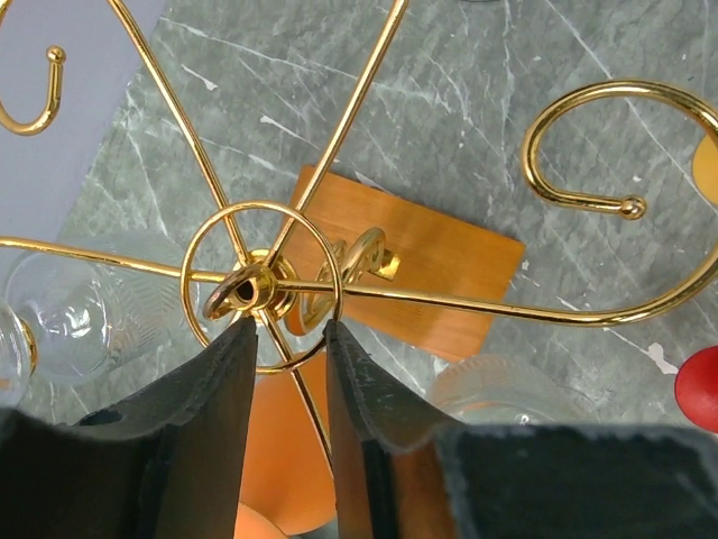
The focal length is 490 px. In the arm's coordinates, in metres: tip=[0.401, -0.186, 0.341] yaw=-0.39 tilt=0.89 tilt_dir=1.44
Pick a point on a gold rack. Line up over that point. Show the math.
Gold rack: pixel (261, 291)
Spot straight below the gripper: (405, 281)
Offset right in the image ≈ -0.011 m
Offset up in the image ≈ 0.012 m (measured in the arm's xy plane; from this camera angle, the point appears below the landing spot)
Image right, in the arm's axes = (cos(yaw), sin(yaw)) = (cos(-0.39), sin(-0.39)) = (0.925, -0.380)
Image up, in the arm's axes = (-sin(yaw), cos(yaw)) = (0.380, 0.925)
Move = offset right × image right + offset up × image up = -0.011 × (0.925, -0.380) + 0.012 × (0.380, 0.925) = (-0.006, 0.015) m
New position = tip + move = (0.401, -0.186) + (-0.006, 0.015) = (0.395, -0.171) m
Length of the move = √((-0.006)² + 0.015²) = 0.016 m
Lined up before moving (within 0.02 m)? 0.016 < 0.02, so yes
